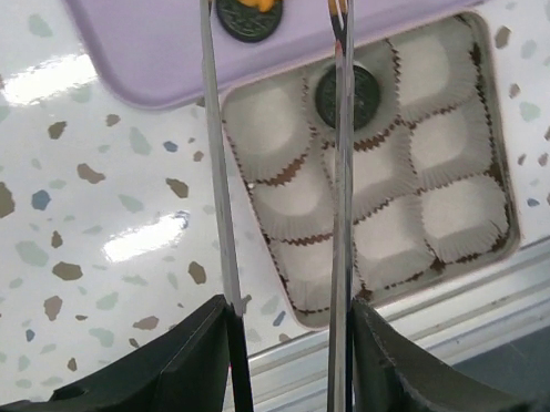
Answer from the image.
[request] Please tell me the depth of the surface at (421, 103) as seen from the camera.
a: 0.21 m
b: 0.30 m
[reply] b: 0.30 m
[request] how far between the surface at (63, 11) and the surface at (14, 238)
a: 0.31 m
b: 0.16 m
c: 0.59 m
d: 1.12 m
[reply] b: 0.16 m
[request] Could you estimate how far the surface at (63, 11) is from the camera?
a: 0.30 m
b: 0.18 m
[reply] a: 0.30 m
